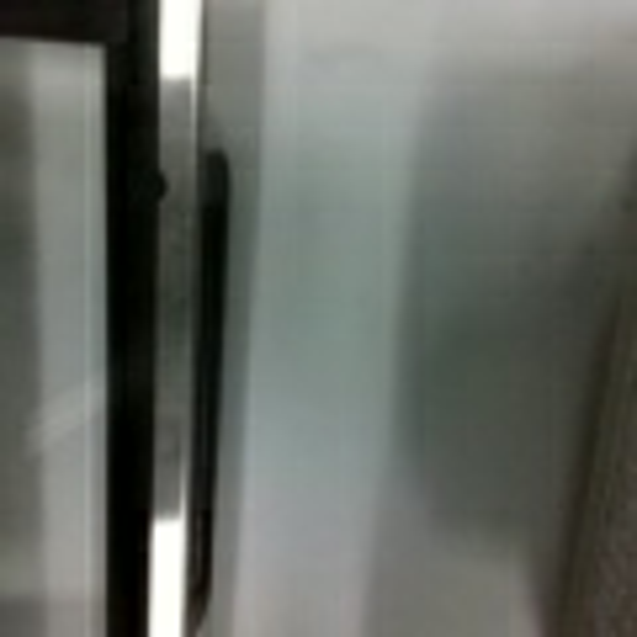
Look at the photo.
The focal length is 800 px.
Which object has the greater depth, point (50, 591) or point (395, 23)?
Point (50, 591)
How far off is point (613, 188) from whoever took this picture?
29.6cm
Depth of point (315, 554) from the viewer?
34.8cm
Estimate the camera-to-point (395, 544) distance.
34.6cm
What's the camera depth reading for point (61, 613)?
33.0cm
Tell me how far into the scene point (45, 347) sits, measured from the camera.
29.5cm
